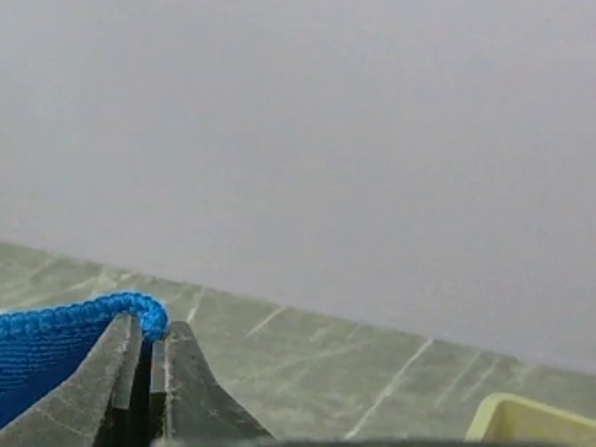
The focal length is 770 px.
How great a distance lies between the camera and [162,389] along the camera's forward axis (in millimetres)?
100

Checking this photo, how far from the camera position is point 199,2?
683 mm

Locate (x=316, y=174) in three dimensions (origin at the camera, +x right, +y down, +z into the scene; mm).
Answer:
(15, -45, 732)

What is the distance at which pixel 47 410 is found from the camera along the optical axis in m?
0.091

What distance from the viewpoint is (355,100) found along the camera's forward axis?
682 millimetres

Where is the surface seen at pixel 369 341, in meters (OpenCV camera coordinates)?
(0.067, 0.115, 0.765)

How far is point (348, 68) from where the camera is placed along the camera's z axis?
2.202 feet

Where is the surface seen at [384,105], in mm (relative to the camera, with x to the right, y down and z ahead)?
(70, -100, 677)

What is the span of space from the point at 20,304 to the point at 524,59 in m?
0.547

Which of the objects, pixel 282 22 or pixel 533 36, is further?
pixel 282 22

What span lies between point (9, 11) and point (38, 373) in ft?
2.258

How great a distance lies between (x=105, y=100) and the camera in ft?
2.515

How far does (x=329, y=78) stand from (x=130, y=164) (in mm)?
240

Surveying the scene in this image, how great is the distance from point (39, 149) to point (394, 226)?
0.394 meters

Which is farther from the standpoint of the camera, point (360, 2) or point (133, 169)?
point (133, 169)

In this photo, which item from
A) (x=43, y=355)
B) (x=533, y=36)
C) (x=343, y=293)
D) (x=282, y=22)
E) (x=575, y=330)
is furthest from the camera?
(x=343, y=293)

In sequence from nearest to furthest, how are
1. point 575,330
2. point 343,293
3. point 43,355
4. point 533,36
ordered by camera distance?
point 43,355
point 533,36
point 575,330
point 343,293

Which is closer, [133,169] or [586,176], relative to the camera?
[586,176]

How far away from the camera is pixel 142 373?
0.113 meters

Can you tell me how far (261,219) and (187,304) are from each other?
12.4cm

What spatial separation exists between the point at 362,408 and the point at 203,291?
0.744ft

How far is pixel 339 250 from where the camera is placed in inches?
30.12

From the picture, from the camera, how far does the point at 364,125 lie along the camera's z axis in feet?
2.268
